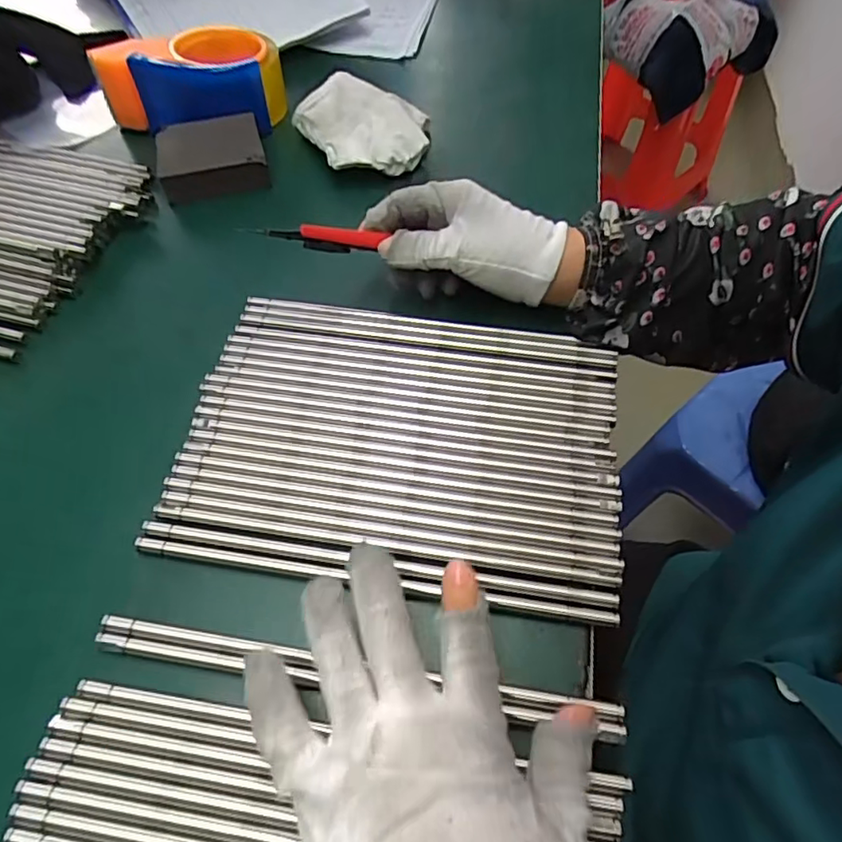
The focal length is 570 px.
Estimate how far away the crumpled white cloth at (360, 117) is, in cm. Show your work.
Endpoints: (299, 103), (422, 159)
True size ~ 11.2 cm
Apparent size = sqrt((422 - 299)**2 + (159 - 103)**2) = 135 px
Depth = focal length * true size / apparent size = 570 * 11.2 / 135 = 47.3 cm
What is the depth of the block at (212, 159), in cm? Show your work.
Endpoints: (155, 169), (263, 147)
True size ~ 8.9 cm
Apparent size = sqrt((263 - 155)**2 + (169 - 147)**2) = 110 px
Depth = focal length * true size / apparent size = 570 * 8.9 / 110 = 46.1 cm
